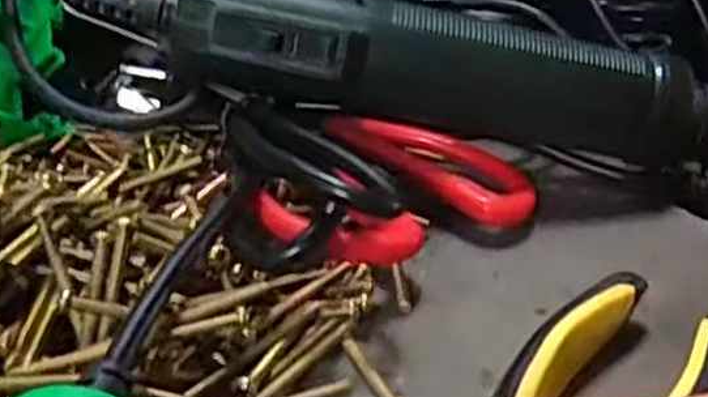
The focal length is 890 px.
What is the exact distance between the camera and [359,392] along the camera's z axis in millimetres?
236

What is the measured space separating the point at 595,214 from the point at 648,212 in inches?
0.78

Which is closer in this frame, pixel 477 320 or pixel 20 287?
pixel 20 287

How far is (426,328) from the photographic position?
0.27m

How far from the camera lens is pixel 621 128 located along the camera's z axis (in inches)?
12.62

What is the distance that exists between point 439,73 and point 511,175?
0.05 meters

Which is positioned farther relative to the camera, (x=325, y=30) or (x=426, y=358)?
(x=325, y=30)

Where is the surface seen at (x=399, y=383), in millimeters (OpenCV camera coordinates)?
(12, 50, 239)

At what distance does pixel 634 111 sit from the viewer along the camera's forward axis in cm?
31.7

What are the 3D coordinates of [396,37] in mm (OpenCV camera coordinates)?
(15, -55, 303)

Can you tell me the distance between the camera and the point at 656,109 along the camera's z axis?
1.049 feet

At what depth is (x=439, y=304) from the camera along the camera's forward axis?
0.28 meters

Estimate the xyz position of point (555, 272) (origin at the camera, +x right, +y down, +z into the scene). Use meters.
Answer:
(0.068, 0.025, 0.295)

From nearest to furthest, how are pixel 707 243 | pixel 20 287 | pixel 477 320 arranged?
pixel 20 287 → pixel 477 320 → pixel 707 243

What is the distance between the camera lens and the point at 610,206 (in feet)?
1.08

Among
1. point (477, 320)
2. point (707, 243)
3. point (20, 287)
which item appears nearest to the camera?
point (20, 287)

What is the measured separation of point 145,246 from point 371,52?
0.356 feet

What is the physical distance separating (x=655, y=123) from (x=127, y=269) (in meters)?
0.19

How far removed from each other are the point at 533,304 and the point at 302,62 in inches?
4.28

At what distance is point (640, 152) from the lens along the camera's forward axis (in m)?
0.33

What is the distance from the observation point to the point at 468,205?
0.31 metres

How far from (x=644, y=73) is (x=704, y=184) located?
0.05 meters

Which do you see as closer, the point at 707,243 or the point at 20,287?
the point at 20,287
